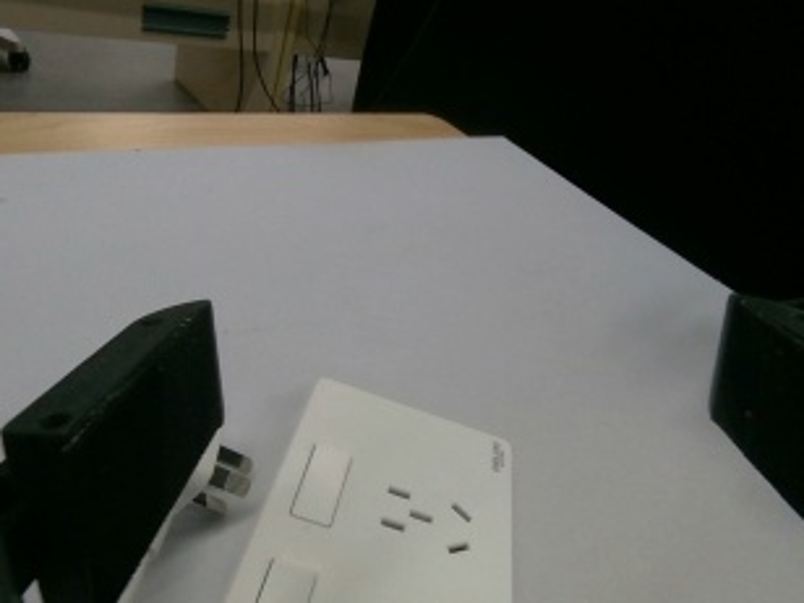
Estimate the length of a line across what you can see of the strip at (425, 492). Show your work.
Real size ≈ 8.6 cm
Edges: (272, 492), (510, 492)
Size in pixels = 510 - 272 = 238 px
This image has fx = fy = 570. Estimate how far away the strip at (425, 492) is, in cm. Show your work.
Depth = focal length × real size / size in pixels = 570 × 8.6 / 238 = 20.6 cm
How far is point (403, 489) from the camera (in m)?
0.197
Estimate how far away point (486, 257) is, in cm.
39.8
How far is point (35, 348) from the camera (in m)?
0.224
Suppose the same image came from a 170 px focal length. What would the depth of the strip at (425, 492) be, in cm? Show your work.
Depth = focal length × real size / size in pixels = 170 × 8.6 / 238 = 6.1 cm
